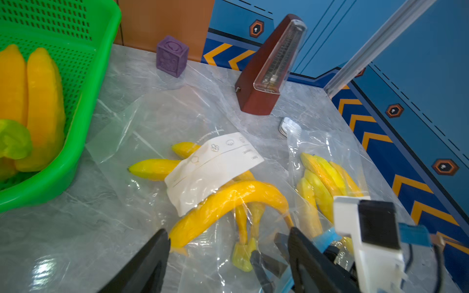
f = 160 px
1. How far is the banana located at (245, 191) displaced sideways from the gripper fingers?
Looks like 20 mm right.
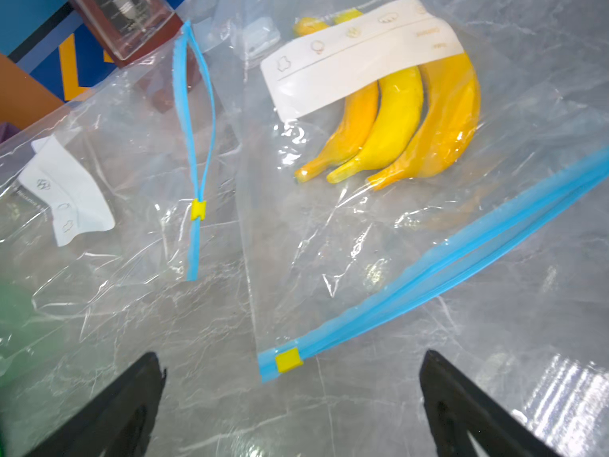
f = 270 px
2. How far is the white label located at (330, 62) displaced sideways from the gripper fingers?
Looks like 27 mm right.
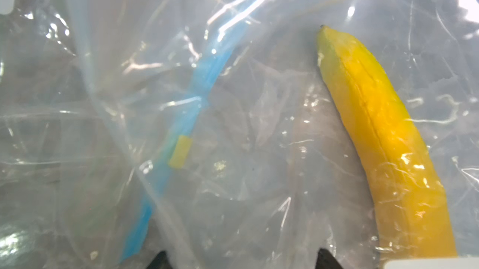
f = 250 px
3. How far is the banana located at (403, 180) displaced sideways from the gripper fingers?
Looks like 83 mm right.
